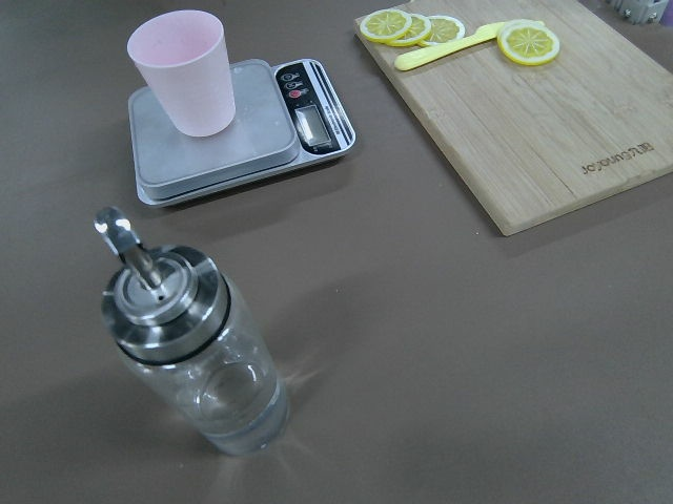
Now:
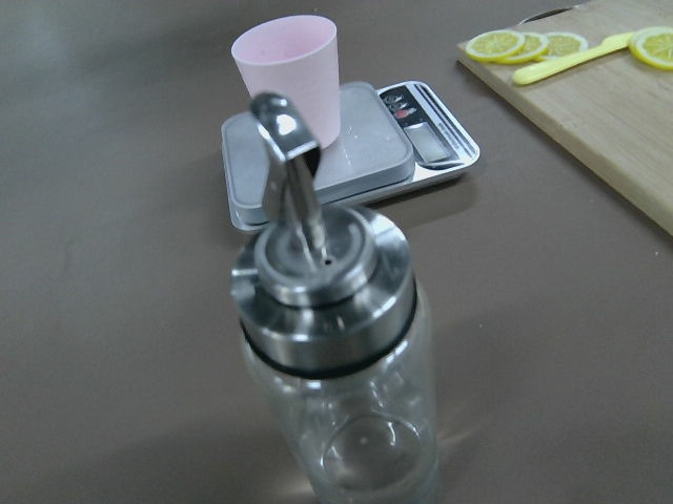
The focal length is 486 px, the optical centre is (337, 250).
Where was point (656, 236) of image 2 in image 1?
[480, 219]
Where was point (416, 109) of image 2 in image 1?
[308, 90]
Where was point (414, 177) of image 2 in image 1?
[297, 160]
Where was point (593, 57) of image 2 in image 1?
[465, 46]
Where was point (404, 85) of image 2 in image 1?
[301, 62]
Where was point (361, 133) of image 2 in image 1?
[254, 116]
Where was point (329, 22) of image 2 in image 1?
[218, 22]
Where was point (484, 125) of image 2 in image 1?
[368, 106]
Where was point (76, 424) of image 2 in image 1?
[10, 371]
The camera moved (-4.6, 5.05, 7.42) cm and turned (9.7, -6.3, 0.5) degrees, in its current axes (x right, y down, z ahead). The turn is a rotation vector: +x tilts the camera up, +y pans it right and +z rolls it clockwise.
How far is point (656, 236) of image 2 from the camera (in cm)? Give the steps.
In image 1: (480, 219)
Lens distortion: small
With the camera's turn undone = (480, 219) rotated by (-9.7, 6.3, -0.5) degrees = (541, 300)
Disparity in x = 541 − 656 = -115 px
Pixels from centre = 541 − 337 = 204 px
Depth = (focal length × move right − pixels from centre × move ahead) / disparity = (486 × (-4.6) − 204 × 7.42) / (-115) = (-2235.6 − 1513.68) / (-115) = -3749.28 / (-115) = 32.6 cm
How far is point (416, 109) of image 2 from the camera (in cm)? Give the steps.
In image 1: (308, 90)
Lens distortion: small
With the camera's turn undone = (308, 90) rotated by (-9.7, 6.3, -0.5) degrees = (361, 177)
Disparity in y = 177 − 109 = 68 px
Pixels from centre = 177 − 250 = -73 px
Depth = (focal length × move down − pixels from centre × move ahead) / disparity = (486 × 5.05 − (-73) × 7.42) / 68 = (2454.3 − (-541.66)) / 68 = 2995.96 / 68 = 44.1 cm
